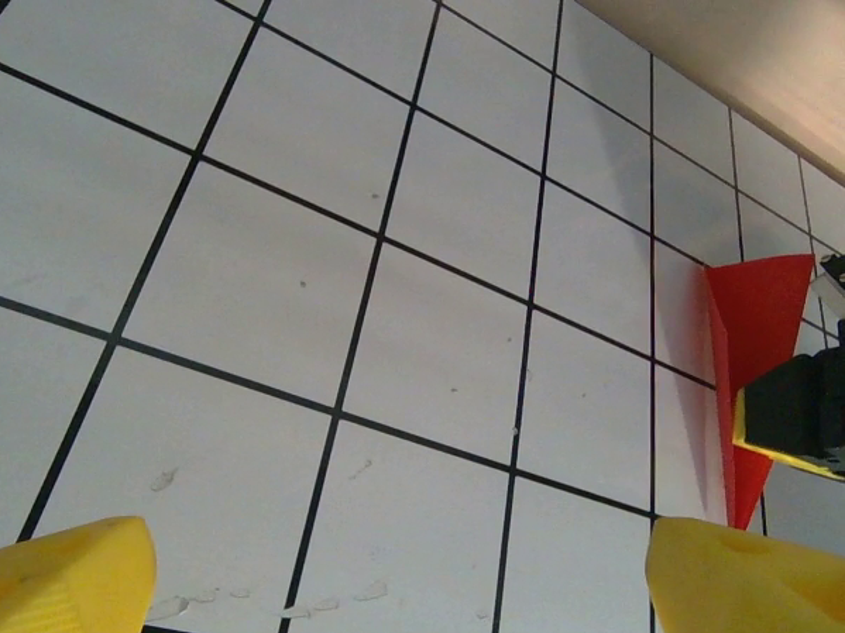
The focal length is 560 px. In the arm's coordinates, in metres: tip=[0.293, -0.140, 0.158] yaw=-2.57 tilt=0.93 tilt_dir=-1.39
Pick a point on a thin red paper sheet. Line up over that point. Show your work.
Thin red paper sheet: pixel (755, 299)
Going straight down, the gripper lands at: (222, 550)
Offset right in the picture ≈ 0.339 m
Offset up in the picture ≈ 0.166 m
Picture right, in the arm's axes = (cos(yaw), sin(yaw)) = (cos(-2.57), sin(-2.57)) = (-0.841, -0.541)
Picture up, in the arm's axes = (-sin(yaw), cos(yaw)) = (0.541, -0.841)
Move = offset right × picture right + offset up × picture up = 0.339 × (-0.841, -0.541) + 0.166 × (0.541, -0.841) = (-0.195, -0.323) m
Goal = tip + move = (0.293, -0.140) + (-0.195, -0.323) = (0.098, -0.463) m
Length of the move = √((-0.195)² + (-0.323)²) = 0.377 m
Lined up before moving (within 0.02 m)? 0.377 ≥ 0.02, so no
